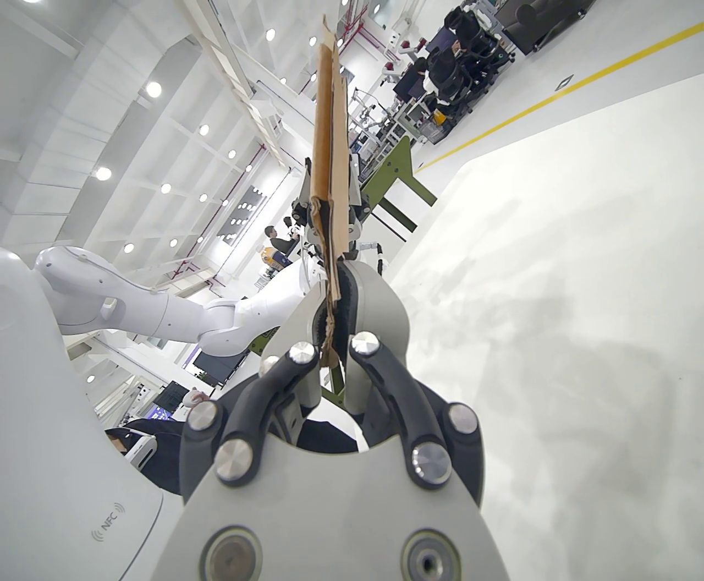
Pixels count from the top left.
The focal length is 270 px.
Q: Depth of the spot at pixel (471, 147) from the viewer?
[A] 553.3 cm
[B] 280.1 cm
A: [B] 280.1 cm
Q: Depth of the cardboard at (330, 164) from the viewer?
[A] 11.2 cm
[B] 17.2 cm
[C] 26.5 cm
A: [A] 11.2 cm
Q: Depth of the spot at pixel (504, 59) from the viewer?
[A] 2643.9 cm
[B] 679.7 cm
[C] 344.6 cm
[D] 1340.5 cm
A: [C] 344.6 cm
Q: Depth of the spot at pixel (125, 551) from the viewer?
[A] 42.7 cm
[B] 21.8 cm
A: [B] 21.8 cm
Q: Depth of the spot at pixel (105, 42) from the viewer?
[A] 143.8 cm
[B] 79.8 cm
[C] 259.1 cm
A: [C] 259.1 cm
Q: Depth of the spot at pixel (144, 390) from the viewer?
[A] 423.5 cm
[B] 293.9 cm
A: [A] 423.5 cm
